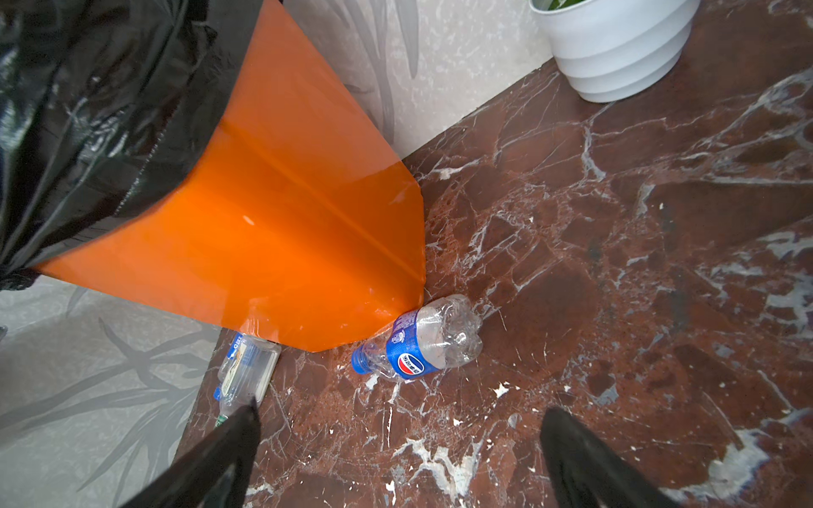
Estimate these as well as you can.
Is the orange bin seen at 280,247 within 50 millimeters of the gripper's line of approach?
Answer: No.
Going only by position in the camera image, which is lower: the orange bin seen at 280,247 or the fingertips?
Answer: The fingertips.
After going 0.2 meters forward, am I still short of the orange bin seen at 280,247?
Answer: No.
